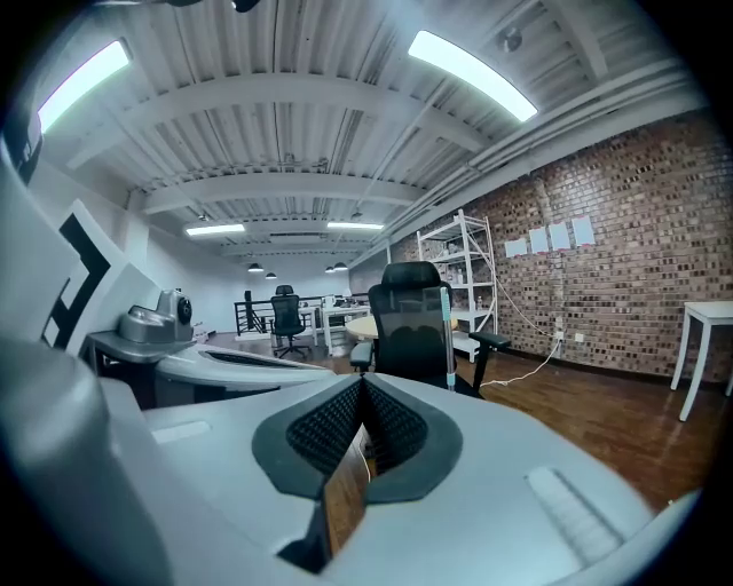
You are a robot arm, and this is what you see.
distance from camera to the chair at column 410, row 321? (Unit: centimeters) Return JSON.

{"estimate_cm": 99.1}

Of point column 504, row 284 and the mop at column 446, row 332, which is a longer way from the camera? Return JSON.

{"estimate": "point column 504, row 284"}

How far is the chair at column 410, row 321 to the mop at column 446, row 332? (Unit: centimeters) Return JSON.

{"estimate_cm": 51.3}

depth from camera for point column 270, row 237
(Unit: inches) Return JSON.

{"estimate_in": 172.5}

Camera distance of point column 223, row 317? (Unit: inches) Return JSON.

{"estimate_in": 184.9}

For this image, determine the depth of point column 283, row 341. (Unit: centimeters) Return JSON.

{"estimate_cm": 366.9}

